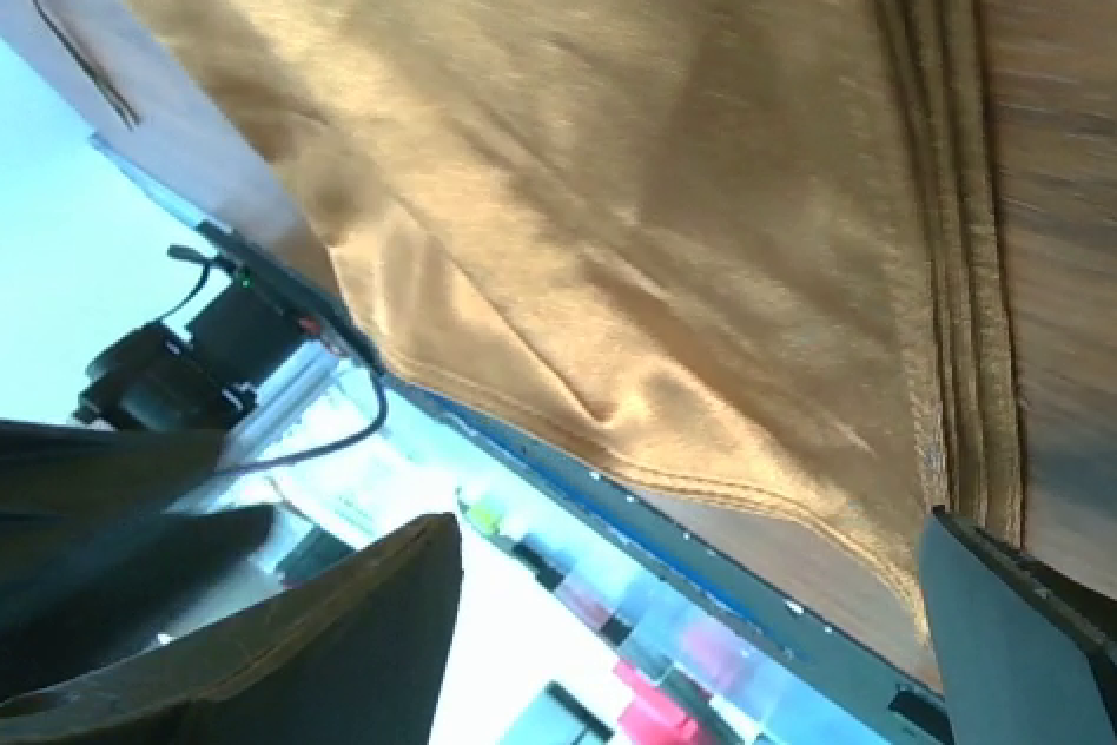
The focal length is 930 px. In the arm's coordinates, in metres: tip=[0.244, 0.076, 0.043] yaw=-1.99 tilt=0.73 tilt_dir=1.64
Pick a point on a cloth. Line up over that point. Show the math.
Cloth: at (613, 107)
Spot straight below the gripper: (816, 370)
Offset right in the picture: about -0.042 m
Offset up in the picture: about 0.036 m
Picture right, in the arm's axes = (cos(yaw), sin(yaw)) = (cos(-1.99), sin(-1.99)) = (-0.407, -0.913)
Picture up, in the arm's axes = (-sin(yaw), cos(yaw)) = (0.913, -0.407)
Move = offset right * picture right + offset up * picture up = -0.042 * (-0.407, -0.913) + 0.036 * (0.913, -0.407) = (0.050, 0.024) m
Goal = tip + move = (0.244, 0.076) + (0.050, 0.024) = (0.294, 0.100) m
Distance to move = sqrt(0.050^2 + 0.024^2) = 0.055 m
Lined up before the move (within 0.02 m)? 0.055 >= 0.02, so no
